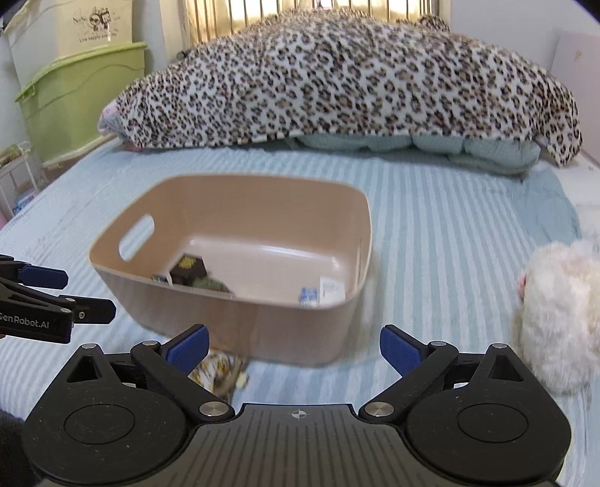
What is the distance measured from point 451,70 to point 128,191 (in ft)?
2.724

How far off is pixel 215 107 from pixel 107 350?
25.77 inches

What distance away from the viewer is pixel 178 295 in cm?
21.6

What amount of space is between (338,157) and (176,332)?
1.843 ft

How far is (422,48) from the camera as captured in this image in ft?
1.522

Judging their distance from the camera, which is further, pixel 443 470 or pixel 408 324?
pixel 408 324

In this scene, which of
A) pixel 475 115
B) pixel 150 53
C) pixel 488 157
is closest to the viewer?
pixel 475 115

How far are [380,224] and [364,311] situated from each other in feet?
0.605

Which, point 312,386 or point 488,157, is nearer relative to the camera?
point 312,386

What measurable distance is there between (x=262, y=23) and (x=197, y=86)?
35.47 inches

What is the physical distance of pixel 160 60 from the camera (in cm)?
112.3

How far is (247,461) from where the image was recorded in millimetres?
42

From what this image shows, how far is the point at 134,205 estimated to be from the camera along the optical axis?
1.068ft

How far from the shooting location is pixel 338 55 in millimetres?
518

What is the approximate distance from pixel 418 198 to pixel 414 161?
0.202 metres

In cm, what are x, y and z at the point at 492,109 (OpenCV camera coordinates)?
(45.0, -35.7, 46.1)

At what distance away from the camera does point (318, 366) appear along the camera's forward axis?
0.274m

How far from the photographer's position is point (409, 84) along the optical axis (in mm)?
502

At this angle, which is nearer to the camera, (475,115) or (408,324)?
(408,324)

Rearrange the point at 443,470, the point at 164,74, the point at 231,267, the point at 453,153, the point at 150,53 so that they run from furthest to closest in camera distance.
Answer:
the point at 150,53 → the point at 164,74 → the point at 453,153 → the point at 231,267 → the point at 443,470

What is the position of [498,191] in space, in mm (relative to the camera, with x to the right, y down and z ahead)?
(468, -168, 520)

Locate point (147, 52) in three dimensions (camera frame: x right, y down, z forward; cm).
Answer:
(-84.8, -119.3, 107.0)

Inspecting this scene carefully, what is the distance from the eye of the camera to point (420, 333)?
0.959 ft
